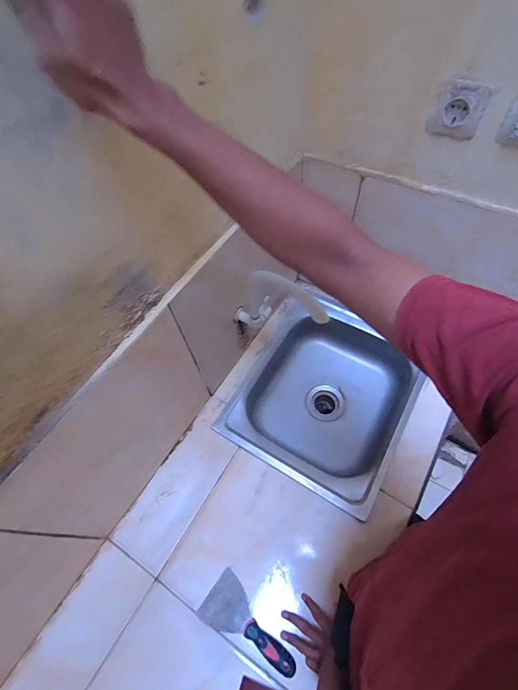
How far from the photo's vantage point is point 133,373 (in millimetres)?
808

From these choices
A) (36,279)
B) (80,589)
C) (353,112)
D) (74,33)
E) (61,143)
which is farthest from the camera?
(80,589)

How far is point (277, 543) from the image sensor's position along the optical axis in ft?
2.457

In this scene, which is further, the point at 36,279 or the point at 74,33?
the point at 36,279

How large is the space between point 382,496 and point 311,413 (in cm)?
29.9

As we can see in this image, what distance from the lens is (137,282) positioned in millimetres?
518

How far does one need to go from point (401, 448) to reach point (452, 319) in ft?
2.005

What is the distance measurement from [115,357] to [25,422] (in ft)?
0.470

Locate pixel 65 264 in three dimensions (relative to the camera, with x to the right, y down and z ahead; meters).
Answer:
(-0.224, -0.092, 0.402)

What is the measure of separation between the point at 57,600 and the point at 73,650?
96mm

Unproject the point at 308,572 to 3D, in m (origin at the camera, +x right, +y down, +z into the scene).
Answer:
(0.101, 0.470, 0.718)

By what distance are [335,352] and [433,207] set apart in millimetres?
474

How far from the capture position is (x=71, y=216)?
1.267ft

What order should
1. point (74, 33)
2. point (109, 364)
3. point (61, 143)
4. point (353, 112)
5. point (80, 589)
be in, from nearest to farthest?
1. point (74, 33)
2. point (61, 143)
3. point (109, 364)
4. point (353, 112)
5. point (80, 589)

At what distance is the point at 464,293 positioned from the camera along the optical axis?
289 mm

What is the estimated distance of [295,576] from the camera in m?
0.717

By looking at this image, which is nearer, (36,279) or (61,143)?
(61,143)

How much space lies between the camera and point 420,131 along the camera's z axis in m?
0.629

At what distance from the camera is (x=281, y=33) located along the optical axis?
24.22 inches

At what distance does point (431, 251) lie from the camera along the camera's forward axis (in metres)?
0.819

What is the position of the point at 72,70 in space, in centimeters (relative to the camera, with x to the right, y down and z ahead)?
(-14.9, -21.9, 27.8)

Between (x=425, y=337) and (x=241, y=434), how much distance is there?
2.083ft

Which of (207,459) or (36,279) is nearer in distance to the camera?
(36,279)
